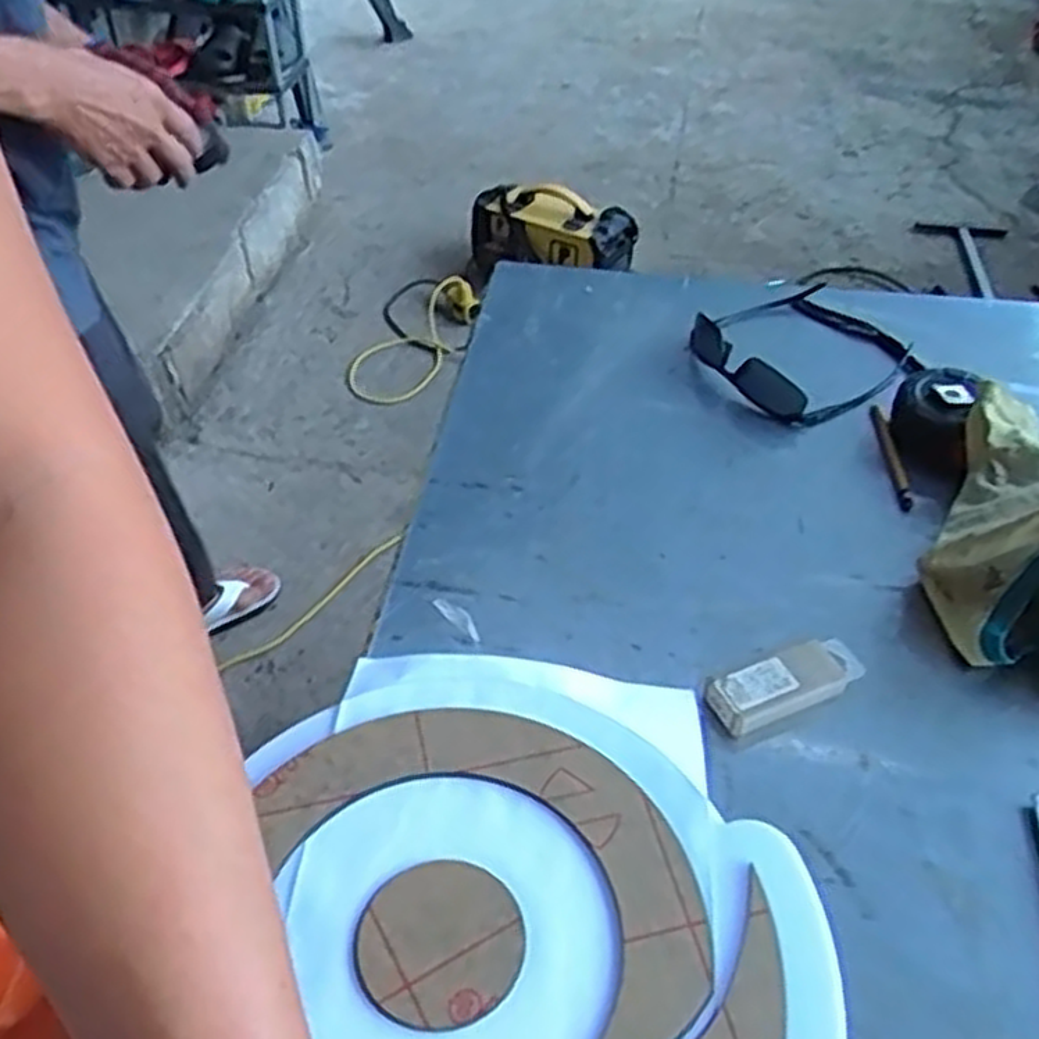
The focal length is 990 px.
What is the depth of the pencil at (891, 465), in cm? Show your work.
Edge pixels: (873, 405), (909, 511)
Real span across the view ≈ 8.6 cm
Span in pixels = √((909 − 873)² + (511 − 405)²) = 112 px
Depth = focal length × real span ÷ span in pixels = 990 × 8.6 ÷ 112 = 76.0 cm
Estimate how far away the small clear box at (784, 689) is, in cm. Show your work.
Edge pixels: (713, 714), (852, 653)
Real span across the view ≈ 9.2 cm
Span in pixels = √((852 − 713)² + (714 − 653)²) = 152 px
Depth = focal length × real span ÷ span in pixels = 990 × 9.2 ÷ 152 = 59.9 cm
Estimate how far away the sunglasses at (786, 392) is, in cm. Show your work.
Edge pixels: (689, 339), (920, 367)
Real span across the view ≈ 19.7 cm
Span in pixels = √((920 − 689)² + (367 − 339)²) = 233 px
Depth = focal length × real span ÷ span in pixels = 990 × 19.7 ÷ 233 = 83.7 cm
